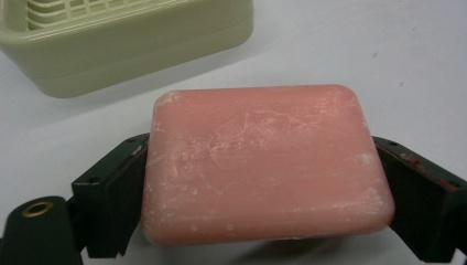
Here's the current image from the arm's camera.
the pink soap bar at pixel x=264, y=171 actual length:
70 mm
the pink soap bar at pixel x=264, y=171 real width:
47 mm
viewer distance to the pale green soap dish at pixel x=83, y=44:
105 mm
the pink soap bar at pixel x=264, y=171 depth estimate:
69 mm
